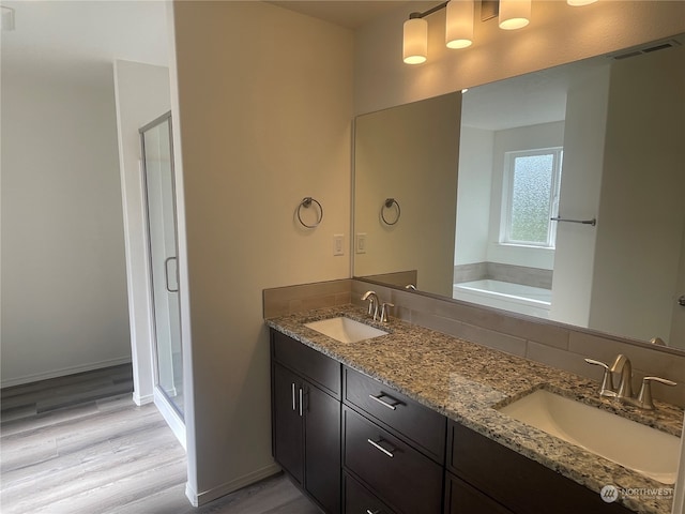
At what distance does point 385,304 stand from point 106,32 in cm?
215

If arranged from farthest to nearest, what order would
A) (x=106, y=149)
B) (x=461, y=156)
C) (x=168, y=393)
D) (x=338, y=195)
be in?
1. (x=106, y=149)
2. (x=168, y=393)
3. (x=338, y=195)
4. (x=461, y=156)

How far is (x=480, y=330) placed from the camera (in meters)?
1.76

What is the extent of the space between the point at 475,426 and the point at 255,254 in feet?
4.36

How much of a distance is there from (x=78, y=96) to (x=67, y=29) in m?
1.37

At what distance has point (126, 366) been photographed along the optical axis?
3.75 meters

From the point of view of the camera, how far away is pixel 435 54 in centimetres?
185

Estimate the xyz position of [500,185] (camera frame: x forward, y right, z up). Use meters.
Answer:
(1.75, 0.68, 0.30)

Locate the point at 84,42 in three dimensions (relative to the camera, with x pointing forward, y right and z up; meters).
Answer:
(2.40, -1.51, 1.26)

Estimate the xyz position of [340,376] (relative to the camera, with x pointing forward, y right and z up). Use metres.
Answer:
(1.68, -0.01, -0.49)

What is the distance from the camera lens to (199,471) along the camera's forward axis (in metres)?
2.03

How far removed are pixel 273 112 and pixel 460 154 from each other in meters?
0.94

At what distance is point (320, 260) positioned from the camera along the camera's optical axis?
2.32 meters

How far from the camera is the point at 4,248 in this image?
3234mm

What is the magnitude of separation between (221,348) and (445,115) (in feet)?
5.12

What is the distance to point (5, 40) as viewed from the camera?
2361 millimetres

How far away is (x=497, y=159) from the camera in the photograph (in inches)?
69.4

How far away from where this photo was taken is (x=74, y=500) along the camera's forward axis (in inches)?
82.4

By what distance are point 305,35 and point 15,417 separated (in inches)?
126

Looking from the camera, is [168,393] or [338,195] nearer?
[338,195]

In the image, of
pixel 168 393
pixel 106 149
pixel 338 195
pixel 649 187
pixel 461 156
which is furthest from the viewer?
pixel 106 149
